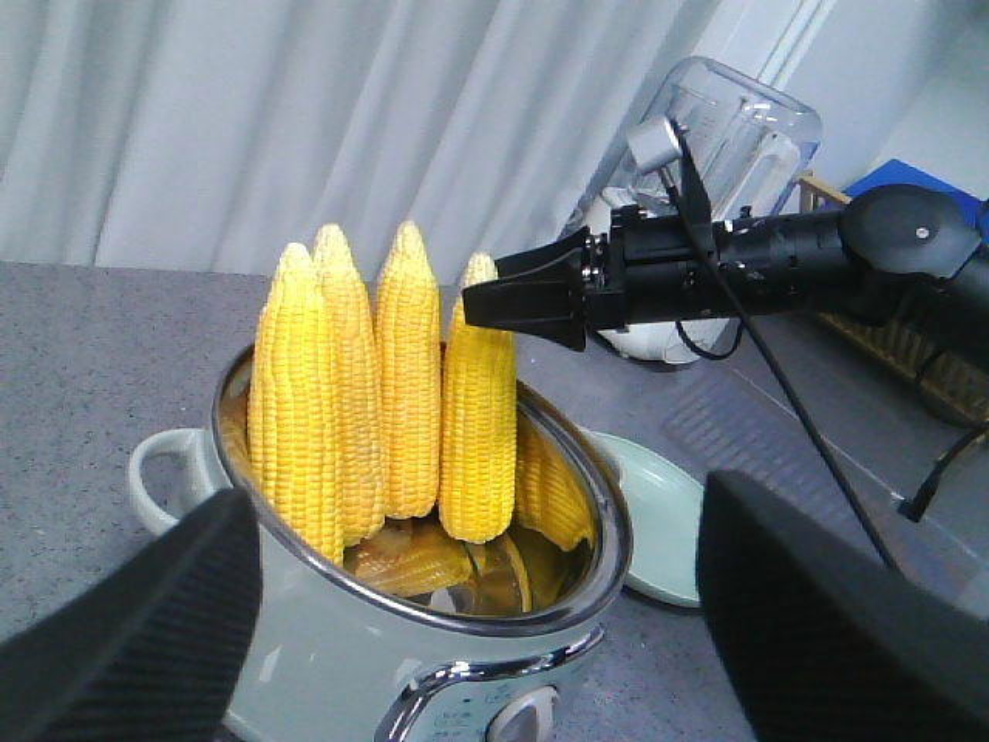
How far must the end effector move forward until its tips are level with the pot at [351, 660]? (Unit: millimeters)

152 mm.

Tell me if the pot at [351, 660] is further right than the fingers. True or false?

False.

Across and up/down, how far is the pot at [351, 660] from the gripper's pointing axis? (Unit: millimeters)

50 mm to the left, 174 mm down.

